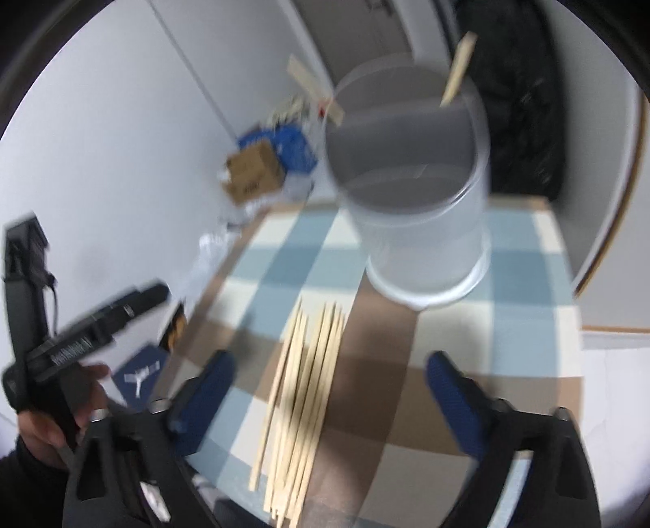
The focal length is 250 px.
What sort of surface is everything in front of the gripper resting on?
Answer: It's a table covered with a checked pattern in blue, brown and white.
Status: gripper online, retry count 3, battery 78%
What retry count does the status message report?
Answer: 3 retries
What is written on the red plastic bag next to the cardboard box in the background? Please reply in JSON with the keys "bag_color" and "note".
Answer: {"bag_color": "blue", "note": "The plastic bag by the cardboard box is blue, not red, and no writing on it can be made out."}
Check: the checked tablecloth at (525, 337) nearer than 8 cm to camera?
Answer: No
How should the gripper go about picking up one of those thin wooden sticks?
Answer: Close the fingers gently across the middle of a single stick, so it doesn't snap or drag its neighbours along.
